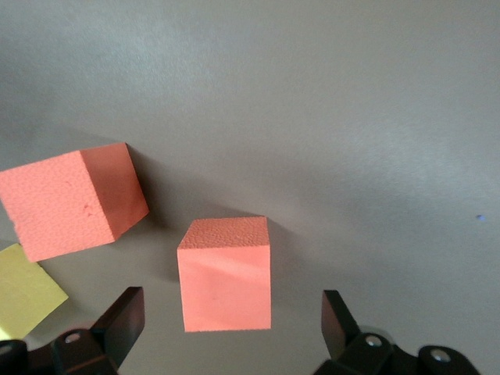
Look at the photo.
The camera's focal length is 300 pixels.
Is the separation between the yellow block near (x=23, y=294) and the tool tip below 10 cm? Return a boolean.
False

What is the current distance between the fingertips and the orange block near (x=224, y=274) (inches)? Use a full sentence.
Measured from the fingertips, the orange block near (x=224, y=274) is 1.3 in away.

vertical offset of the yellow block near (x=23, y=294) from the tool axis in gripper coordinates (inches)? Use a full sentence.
The up/down move of the end effector in its own frame that lines it up with the yellow block near (x=23, y=294) is 1.0 in down.

